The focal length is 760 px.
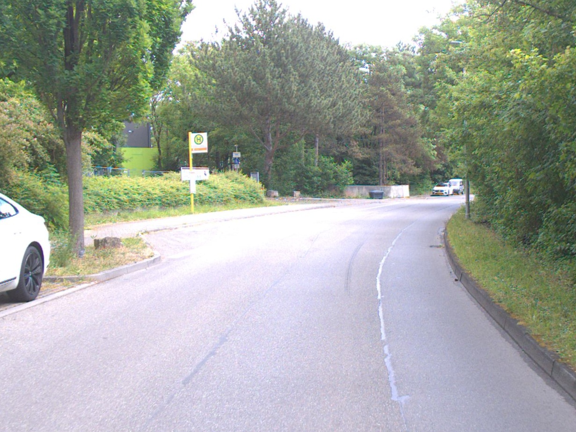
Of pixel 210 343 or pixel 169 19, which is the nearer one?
pixel 210 343

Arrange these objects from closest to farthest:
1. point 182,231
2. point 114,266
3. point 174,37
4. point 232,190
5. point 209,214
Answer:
1. point 114,266
2. point 174,37
3. point 182,231
4. point 209,214
5. point 232,190

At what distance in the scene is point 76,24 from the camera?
43.5 ft

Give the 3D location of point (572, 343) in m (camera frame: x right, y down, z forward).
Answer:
(2.49, 1.07, 6.57)

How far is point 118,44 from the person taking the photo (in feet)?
41.0

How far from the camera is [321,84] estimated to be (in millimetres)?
55856

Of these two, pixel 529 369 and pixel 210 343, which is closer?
pixel 529 369

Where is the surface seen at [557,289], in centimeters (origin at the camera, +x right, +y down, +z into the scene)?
(319, 83, 882)

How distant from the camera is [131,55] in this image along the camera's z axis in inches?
507

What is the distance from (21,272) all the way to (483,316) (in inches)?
218

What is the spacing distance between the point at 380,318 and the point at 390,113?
2437 inches

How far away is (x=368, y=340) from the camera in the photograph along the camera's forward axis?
25.0 feet

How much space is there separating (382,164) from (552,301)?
6353 cm

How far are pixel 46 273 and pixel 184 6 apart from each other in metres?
6.53

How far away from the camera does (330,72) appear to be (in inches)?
2335

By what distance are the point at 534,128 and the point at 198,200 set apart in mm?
25474

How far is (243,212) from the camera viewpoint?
34.7 metres

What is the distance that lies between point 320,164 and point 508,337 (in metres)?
65.9

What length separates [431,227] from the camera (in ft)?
84.3

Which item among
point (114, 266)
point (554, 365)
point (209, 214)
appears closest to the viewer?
point (554, 365)

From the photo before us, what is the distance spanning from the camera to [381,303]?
32.4ft

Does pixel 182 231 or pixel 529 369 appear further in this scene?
pixel 182 231

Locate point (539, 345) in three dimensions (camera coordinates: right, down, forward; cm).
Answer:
(231, 113, 688)
